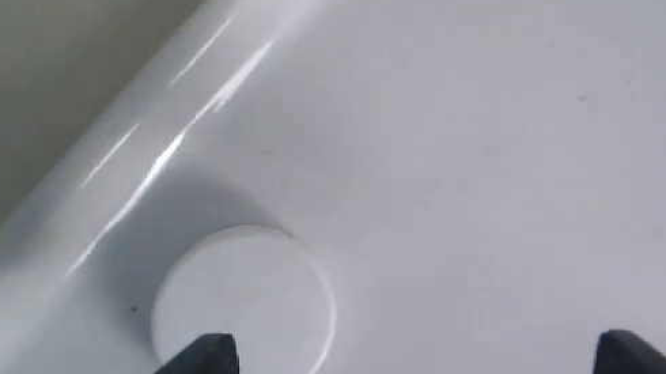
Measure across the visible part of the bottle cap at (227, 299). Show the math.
True span ≈ 4.0 cm
Endpoints: (172, 268), (327, 356)
Span in the image = √((327 - 172)² + (356 - 268)²) = 178 px
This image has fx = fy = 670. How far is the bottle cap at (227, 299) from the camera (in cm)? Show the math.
Depth = focal length · true span / span in the image = 670 · 4.0 / 178 = 15.1 cm
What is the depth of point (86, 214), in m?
0.15
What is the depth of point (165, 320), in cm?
14.8
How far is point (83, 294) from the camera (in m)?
0.15
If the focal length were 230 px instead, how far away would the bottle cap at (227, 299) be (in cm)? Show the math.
Depth = focal length · true span / span in the image = 230 · 4.0 / 178 = 5.2 cm
